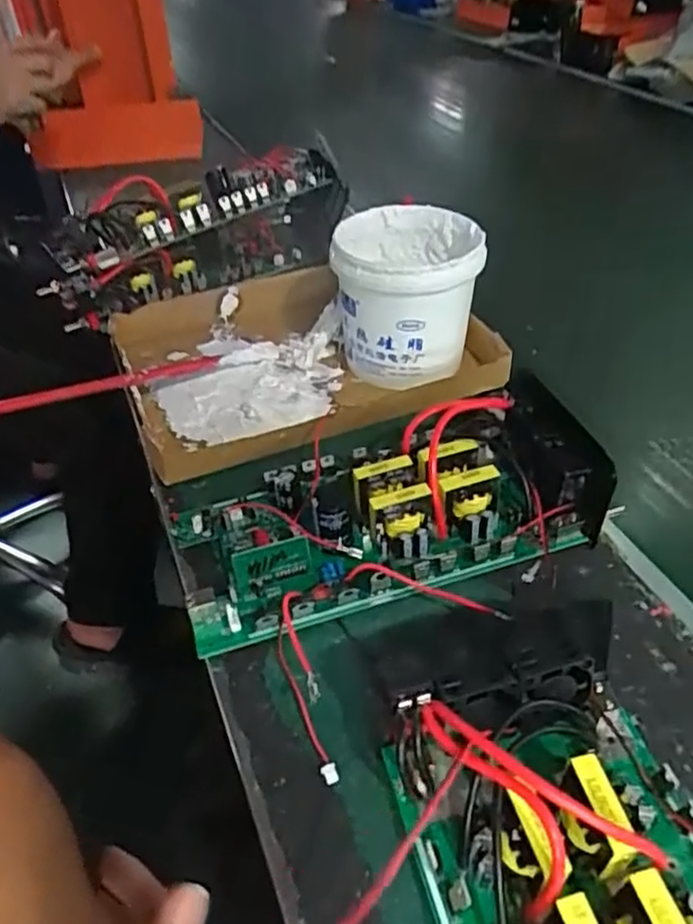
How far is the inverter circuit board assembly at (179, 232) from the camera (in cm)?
74.6
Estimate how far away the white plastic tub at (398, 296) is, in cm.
60.9
